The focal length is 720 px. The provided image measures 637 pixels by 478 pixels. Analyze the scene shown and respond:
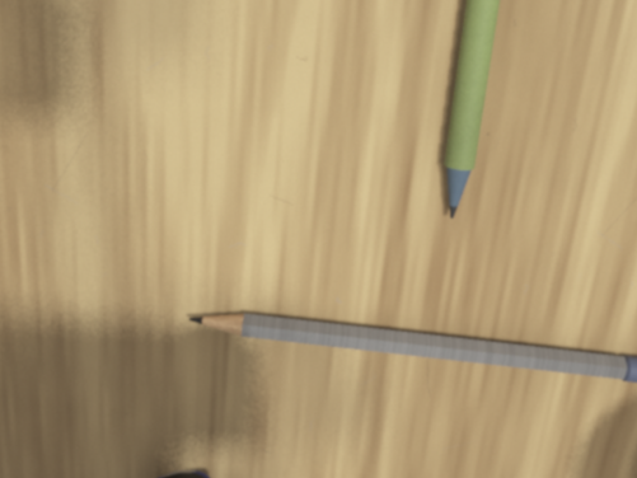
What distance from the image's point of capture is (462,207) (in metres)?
0.195

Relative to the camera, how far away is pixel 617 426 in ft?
0.725

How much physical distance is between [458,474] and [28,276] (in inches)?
5.62

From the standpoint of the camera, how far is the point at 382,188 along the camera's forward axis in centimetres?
19.4

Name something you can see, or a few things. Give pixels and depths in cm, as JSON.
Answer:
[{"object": "pencil", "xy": [444, 347], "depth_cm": 20.3}, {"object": "pen", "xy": [476, 52], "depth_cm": 17.3}]

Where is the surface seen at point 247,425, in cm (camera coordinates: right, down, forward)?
(-2.2, 5.7, 22.2)

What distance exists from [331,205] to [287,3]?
0.176 feet

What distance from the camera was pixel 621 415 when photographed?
0.220 meters

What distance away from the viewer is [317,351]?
0.212 m

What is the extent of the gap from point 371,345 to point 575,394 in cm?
6.6

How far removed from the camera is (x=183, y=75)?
183 mm

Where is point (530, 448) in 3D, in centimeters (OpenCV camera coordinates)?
(6.6, 6.5, 22.4)

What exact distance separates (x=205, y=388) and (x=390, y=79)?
10.6 centimetres

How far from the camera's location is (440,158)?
190mm

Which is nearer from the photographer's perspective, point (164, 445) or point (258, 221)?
point (258, 221)

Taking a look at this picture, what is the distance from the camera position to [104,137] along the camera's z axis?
0.620ft
